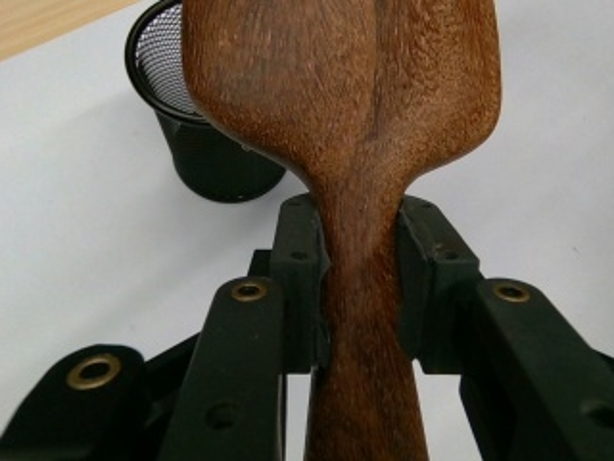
Going by depth from the camera, is the spot at x=494, y=406 the nearer one relative to the spot at x=160, y=340? yep
Which object, the spot at x=240, y=337 or the spot at x=603, y=166, has more distance to the camera? Tell me briefly. The spot at x=603, y=166.
i need the depth for the spot at x=453, y=93
Tell me briefly. Somewhere near 10.4 cm.
I want to know how far the spot at x=160, y=181 is from the camera. Tell me briefly. Looks like 29.4 cm.
camera to the spot at x=480, y=168 distance pls
Tell me briefly. It's 31.7 cm away.
